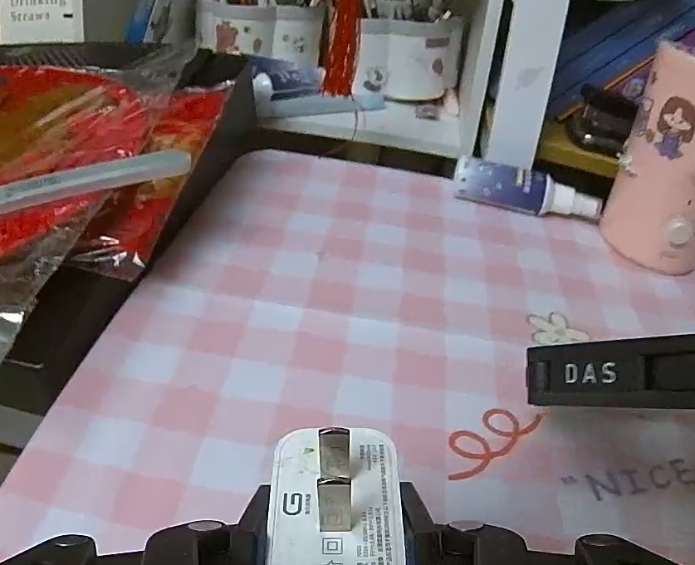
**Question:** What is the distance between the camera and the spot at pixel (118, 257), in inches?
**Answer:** 13 in

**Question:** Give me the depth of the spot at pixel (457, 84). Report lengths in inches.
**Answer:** 26 in

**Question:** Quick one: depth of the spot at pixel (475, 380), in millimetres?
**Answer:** 317 mm

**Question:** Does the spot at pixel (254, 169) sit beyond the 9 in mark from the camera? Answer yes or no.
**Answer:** yes

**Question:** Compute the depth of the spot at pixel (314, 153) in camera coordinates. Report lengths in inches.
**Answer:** 22 in

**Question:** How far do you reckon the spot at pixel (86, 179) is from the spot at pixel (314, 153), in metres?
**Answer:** 0.29 m

